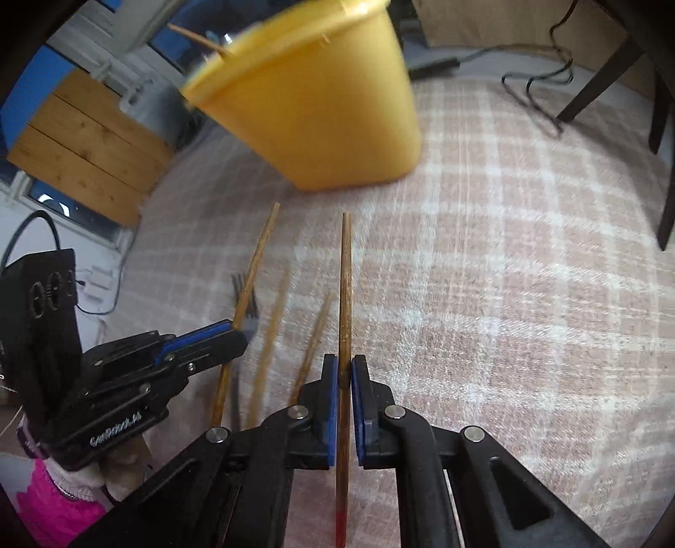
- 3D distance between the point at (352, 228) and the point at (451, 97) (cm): 18.3
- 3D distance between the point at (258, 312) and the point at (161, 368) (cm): 10.4
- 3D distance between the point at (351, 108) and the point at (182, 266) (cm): 27.4
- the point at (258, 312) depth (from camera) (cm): 20.6
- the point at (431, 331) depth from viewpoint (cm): 14.7
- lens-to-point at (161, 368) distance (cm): 10.9
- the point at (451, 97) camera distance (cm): 19.0
